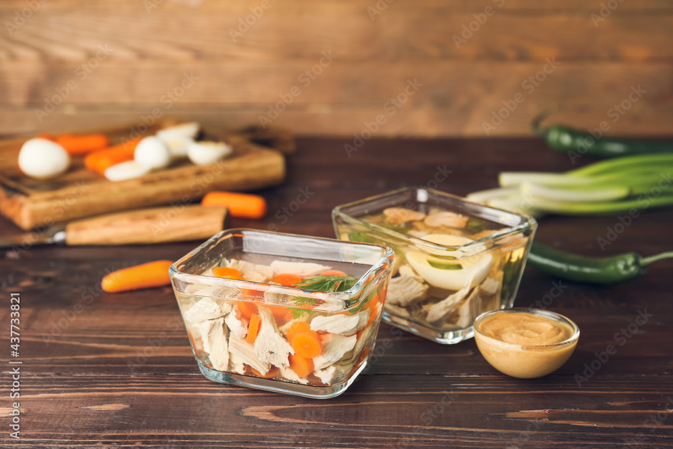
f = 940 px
Q: How wide does the small glass bowl located at (282, 309) measure, in m?
A: 0.120
Q: Before I do anything, I need to know how wide the sliced boiled egg located at (449, 265) is. Use m.
A: 0.035
Q: How long would the glass bowl rim located at (281, 288) be if I held it up to a ruler, in m?
A: 0.129
Q: Compare the depth of the sliced boiled egg located at (449, 265) and the whole carrot located at (138, 277). Which is farther?
A: whole carrot
Q: Sanity check: how long is the sliced boiled egg located at (449, 265) really, in m?
A: 0.054
